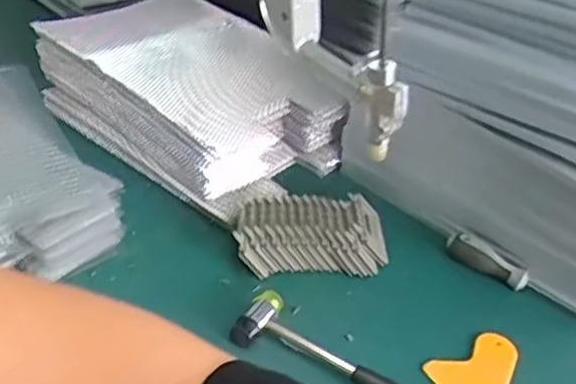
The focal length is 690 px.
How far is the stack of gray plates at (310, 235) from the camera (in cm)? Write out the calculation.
Edges: (232, 235), (383, 232)
Actual span: about 16.1 cm
Span in pixels = sqrt((383 - 232)^2 + (235 - 232)^2) = 151 px
Distance from the camera = focal length * actual span / span in pixels = 690 * 16.1 / 151 = 73.6 cm
